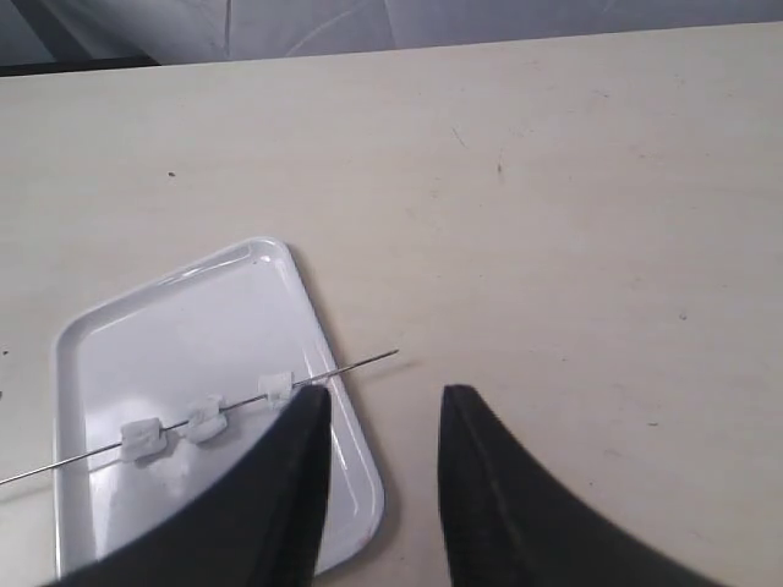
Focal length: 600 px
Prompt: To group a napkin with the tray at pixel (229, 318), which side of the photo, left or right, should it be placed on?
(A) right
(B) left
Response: (B)

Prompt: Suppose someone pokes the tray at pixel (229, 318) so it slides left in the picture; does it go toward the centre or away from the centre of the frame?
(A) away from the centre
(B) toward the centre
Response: (A)

